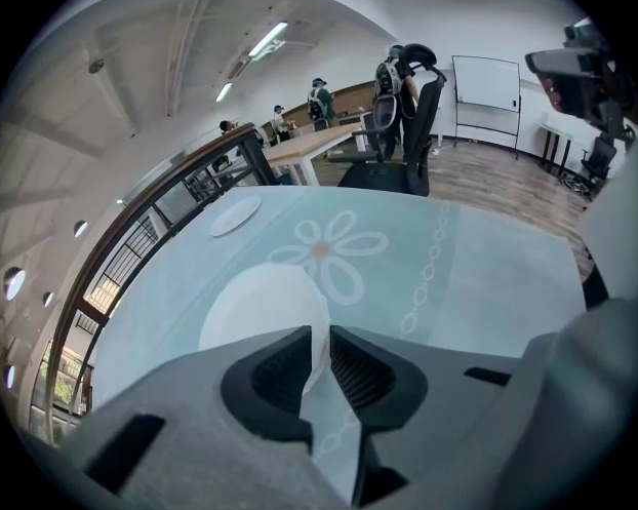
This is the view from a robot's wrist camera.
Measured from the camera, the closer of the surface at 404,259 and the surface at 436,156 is the surface at 404,259.
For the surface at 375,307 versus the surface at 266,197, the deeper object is the surface at 266,197.
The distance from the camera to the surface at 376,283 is 14 centimeters.
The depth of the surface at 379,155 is 61 centimeters.
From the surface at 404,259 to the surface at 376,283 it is 4 centimeters.
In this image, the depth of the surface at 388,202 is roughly 21 centimeters.
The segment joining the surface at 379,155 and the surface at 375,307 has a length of 73 centimeters.
